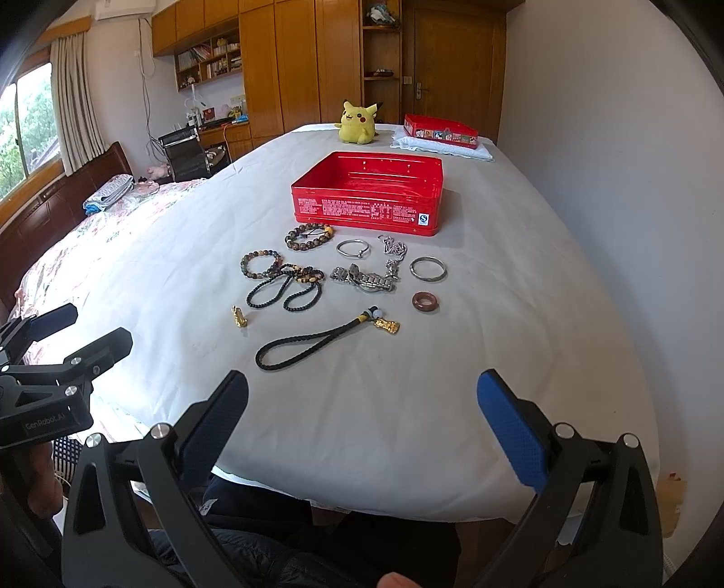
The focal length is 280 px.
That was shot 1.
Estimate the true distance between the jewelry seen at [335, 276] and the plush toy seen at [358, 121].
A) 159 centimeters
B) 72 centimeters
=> B)
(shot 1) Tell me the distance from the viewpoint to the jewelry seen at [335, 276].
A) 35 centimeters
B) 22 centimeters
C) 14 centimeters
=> A)
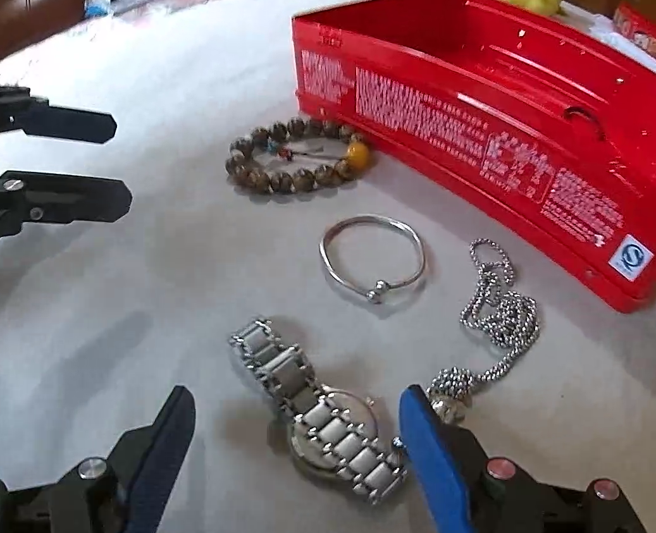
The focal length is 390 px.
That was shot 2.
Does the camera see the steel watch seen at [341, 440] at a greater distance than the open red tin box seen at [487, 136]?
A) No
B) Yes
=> A)
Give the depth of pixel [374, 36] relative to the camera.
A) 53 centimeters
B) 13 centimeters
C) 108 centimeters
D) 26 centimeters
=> D)
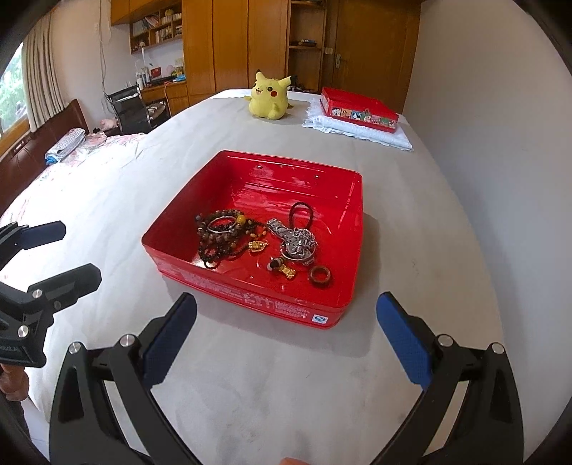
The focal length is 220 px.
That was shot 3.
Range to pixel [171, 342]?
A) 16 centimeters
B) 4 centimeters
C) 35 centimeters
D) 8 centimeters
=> D)
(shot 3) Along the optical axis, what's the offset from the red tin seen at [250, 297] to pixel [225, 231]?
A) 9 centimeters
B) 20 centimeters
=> A)
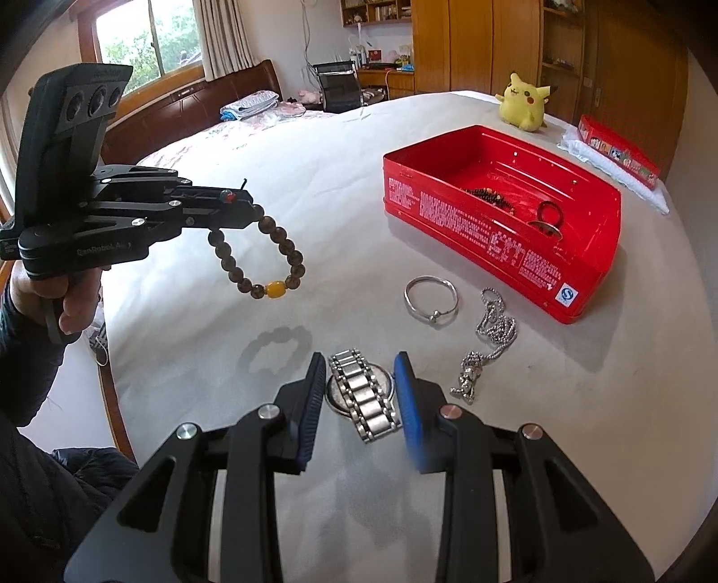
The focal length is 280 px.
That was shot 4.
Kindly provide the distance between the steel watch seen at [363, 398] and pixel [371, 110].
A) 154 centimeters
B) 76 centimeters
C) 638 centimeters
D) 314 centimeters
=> B)
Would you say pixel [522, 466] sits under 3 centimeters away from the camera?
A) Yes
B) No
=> B)
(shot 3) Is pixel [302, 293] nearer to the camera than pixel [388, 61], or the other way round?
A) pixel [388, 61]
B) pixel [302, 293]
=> B)
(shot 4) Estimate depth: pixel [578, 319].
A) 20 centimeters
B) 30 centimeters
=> A)
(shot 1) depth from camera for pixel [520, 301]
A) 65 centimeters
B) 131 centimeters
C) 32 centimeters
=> C)
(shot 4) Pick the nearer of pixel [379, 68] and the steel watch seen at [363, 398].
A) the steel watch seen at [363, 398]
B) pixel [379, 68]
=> A)
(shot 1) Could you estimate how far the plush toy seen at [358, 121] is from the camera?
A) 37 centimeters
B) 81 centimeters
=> B)
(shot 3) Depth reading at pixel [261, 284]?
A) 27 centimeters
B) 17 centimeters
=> A)
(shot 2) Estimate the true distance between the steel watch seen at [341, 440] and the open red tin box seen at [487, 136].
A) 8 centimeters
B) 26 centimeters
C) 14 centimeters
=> C)
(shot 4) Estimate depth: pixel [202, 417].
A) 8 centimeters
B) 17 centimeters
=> B)
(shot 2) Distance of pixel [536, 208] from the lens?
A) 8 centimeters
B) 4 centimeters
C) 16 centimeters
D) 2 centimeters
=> C)
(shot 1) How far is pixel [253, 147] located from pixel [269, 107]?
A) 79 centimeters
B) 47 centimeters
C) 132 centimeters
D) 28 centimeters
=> B)
